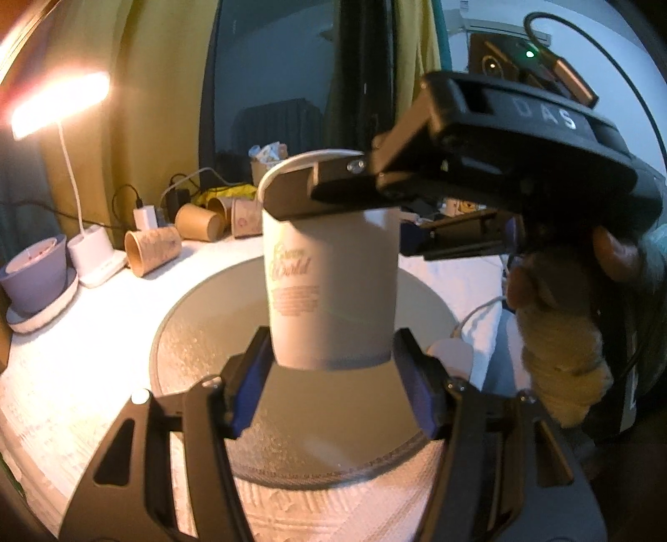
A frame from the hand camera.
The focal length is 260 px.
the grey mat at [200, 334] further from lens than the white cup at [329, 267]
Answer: Yes.
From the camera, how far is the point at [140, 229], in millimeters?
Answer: About 380 millimeters.
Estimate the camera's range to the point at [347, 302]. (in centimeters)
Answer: About 8.8 centimeters.
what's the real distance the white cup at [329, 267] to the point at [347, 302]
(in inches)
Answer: About 0.5 inches.
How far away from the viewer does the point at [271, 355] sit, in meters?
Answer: About 0.104 meters.
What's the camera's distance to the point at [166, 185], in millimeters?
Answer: About 432 millimeters.
